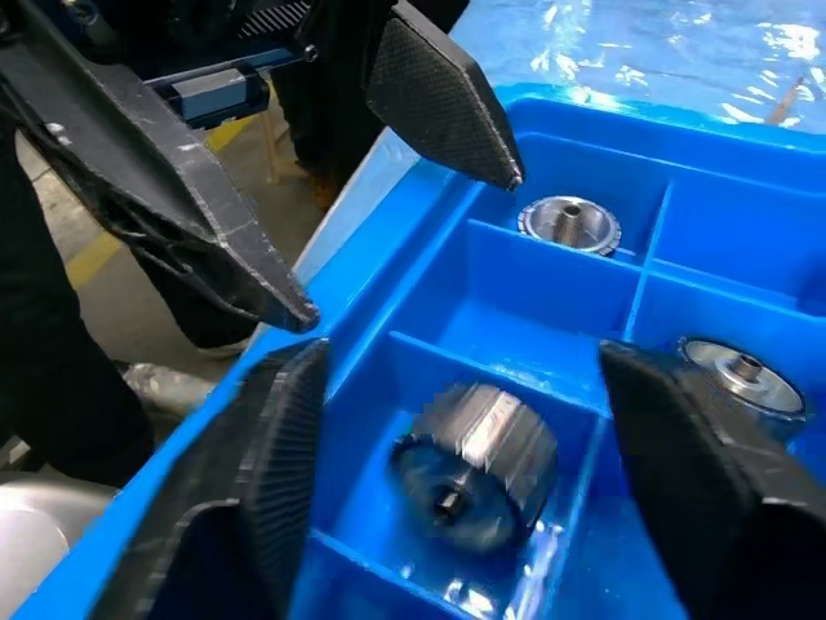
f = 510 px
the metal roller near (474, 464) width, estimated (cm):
3.5
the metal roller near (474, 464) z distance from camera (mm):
109
